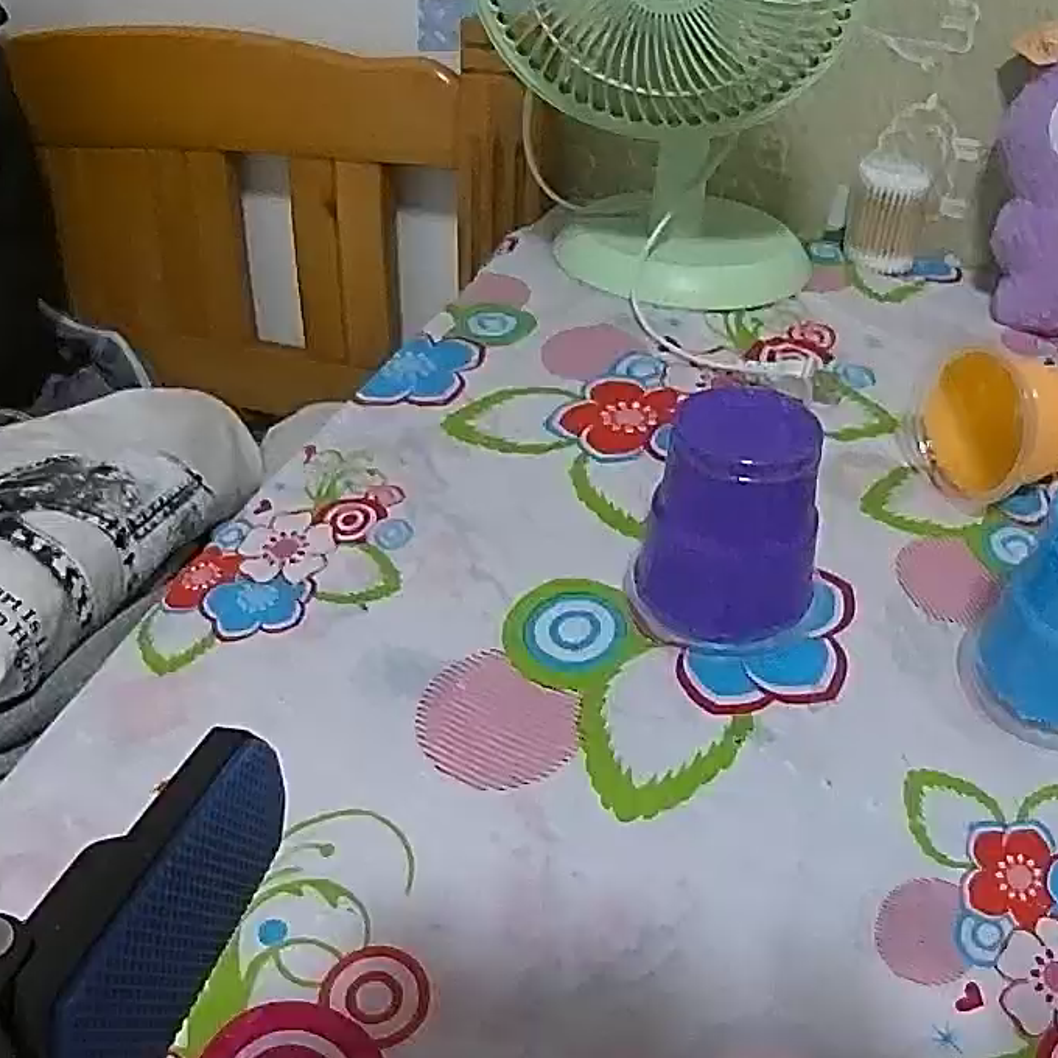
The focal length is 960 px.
To swap the orange cup near (1008, 422) and the green desk fan, which way should someone at the camera slide the green desk fan, right or left?
Answer: right
If the orange cup near (1008, 422) got shoved away from the purple cup near (732, 515), would it move to the right from the camera's view?
Answer: yes
Suppose the picture is mirrored left-to-right. Is the purple cup near (732, 515) then to the right or left of the cotton-swab jar?
Answer: right
Relative to the purple cup near (732, 515), does the cotton-swab jar belong to the background or the foreground of the shot?
Answer: the background
To keep the cotton-swab jar from colliding with the green desk fan, which sideways direction in the image should it not be moved, left or right?
Answer: left
